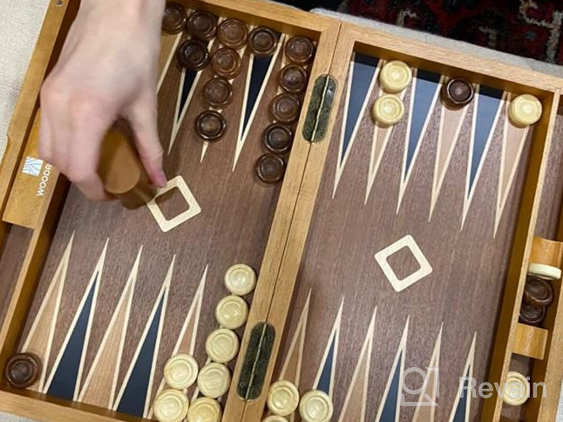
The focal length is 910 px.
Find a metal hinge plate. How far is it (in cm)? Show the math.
Position in the image: (256, 362)
Opposite edges: (247, 399), (266, 323)
Apparent size = √((266 - 247)² + (399 - 323)²) = 78 px
True size ≈ 6.1 cm
Distance from the camera = focal length × true size / apparent size = 910 × 6.1 / 78 = 71.2 cm
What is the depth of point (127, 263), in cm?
74.1
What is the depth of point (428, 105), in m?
0.766
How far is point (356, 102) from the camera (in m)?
0.765
